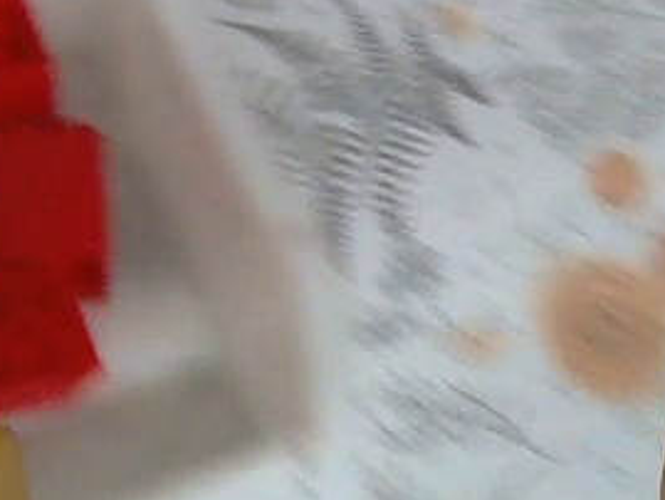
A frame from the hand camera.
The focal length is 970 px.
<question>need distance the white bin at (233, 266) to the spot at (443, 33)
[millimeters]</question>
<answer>~147 mm</answer>
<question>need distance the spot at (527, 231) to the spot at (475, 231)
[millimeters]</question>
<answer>~18 mm</answer>
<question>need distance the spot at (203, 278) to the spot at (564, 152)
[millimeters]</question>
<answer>~137 mm</answer>
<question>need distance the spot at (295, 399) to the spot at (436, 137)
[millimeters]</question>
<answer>~126 mm</answer>
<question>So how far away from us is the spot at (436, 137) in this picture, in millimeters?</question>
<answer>~324 mm</answer>
